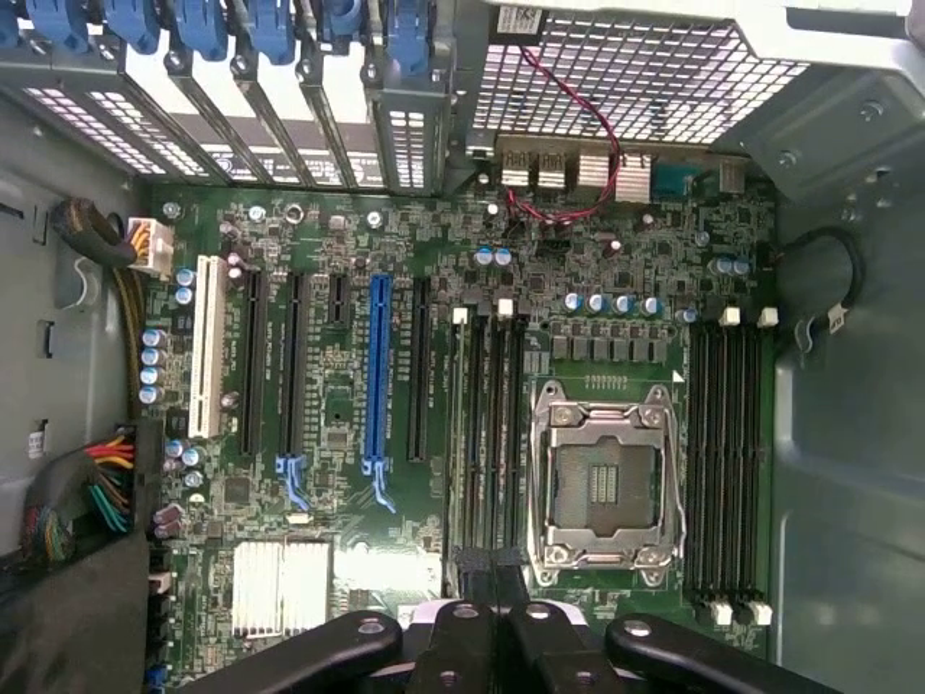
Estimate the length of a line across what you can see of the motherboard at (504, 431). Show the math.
Physical size ≈ 30.8 cm
Opposite edges: (167, 435), (769, 429)
Apparent size = √((769 - 167)² + (435 - 429)²) = 602 px
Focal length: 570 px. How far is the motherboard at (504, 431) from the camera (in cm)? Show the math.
Distance from the camera = focal length · physical size / apparent size = 570 · 30.8 / 602 = 29.2 cm
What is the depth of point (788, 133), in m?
0.225
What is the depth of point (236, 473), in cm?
28.1
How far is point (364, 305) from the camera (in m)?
0.288
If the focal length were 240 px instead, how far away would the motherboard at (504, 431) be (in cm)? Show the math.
Distance from the camera = focal length · physical size / apparent size = 240 · 30.8 / 602 = 12.3 cm
